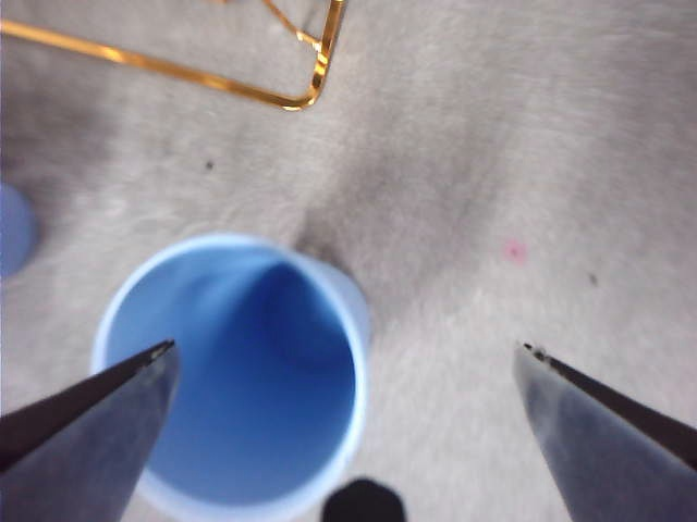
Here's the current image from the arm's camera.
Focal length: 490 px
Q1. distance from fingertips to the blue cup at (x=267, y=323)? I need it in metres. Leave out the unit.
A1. 0.137

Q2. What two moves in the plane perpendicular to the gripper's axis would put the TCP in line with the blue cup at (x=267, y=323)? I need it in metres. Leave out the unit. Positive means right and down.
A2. -0.047, 0.050

